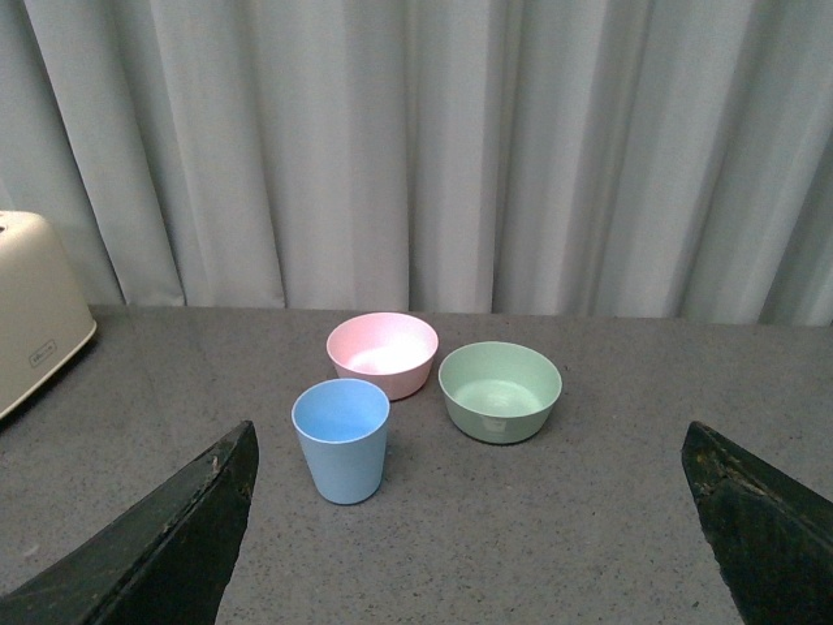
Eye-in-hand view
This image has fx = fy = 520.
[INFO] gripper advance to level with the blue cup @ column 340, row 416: 27 cm
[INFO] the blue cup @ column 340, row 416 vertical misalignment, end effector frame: Down by 23 cm
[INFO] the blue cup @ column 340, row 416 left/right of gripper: Left
